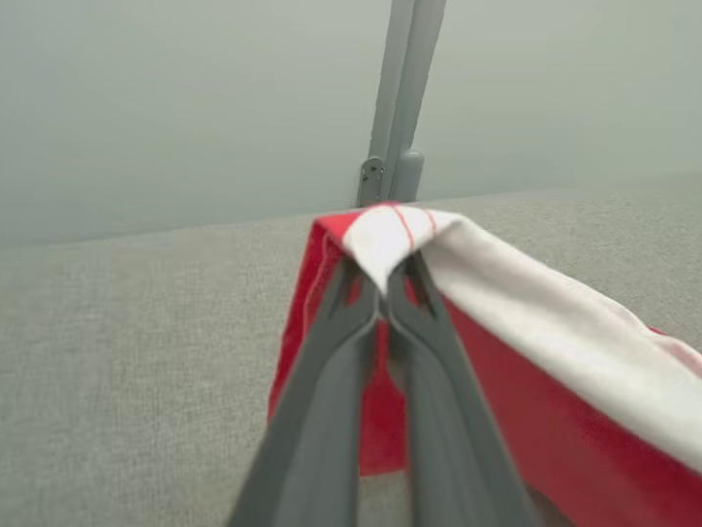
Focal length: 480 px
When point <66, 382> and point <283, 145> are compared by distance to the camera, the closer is point <66, 382>.
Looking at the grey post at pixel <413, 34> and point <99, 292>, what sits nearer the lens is point <99, 292>.
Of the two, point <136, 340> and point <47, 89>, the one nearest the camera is point <136, 340>.
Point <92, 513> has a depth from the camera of 22 centimeters.
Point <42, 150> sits 55 centimeters from the camera.
